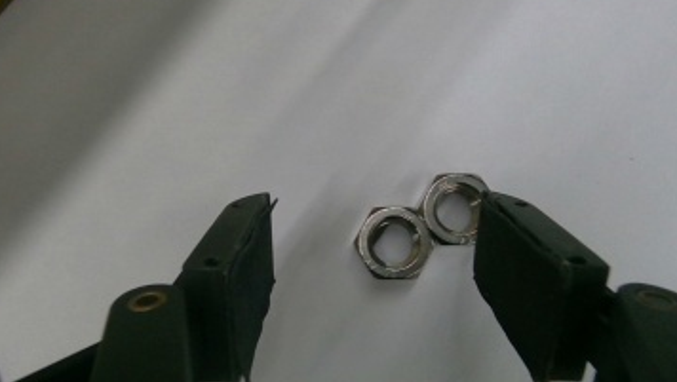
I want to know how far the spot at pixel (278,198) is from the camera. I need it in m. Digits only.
0.132
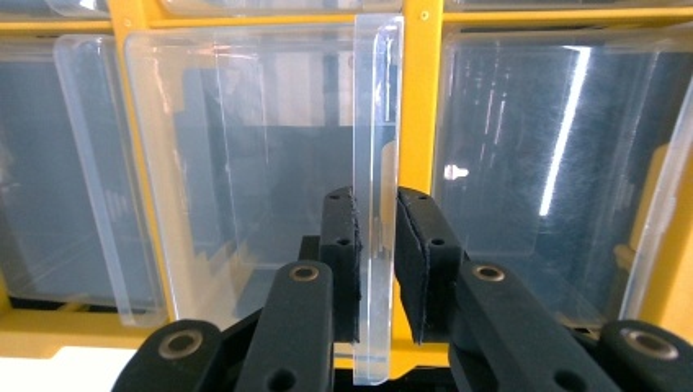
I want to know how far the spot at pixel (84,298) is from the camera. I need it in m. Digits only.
0.158
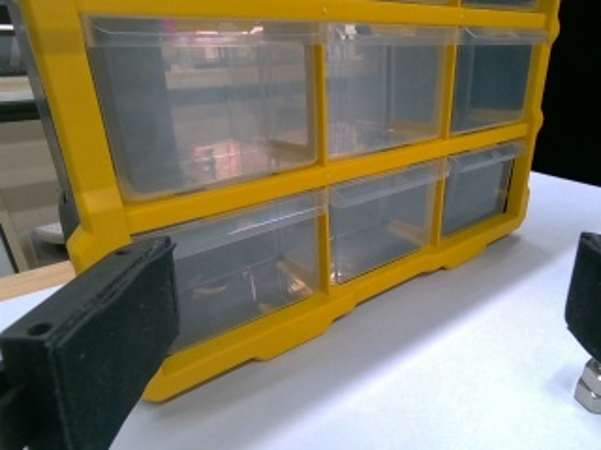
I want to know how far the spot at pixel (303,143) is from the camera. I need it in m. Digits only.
0.249
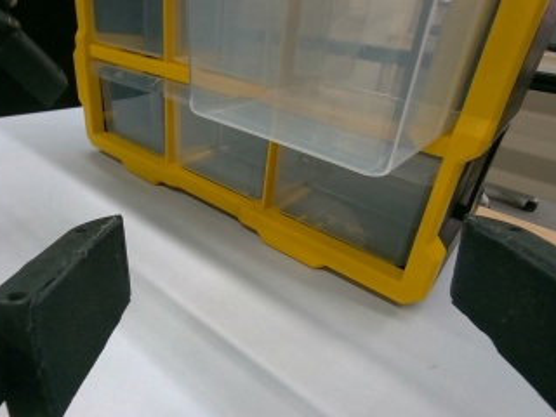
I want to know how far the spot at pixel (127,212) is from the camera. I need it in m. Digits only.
0.324
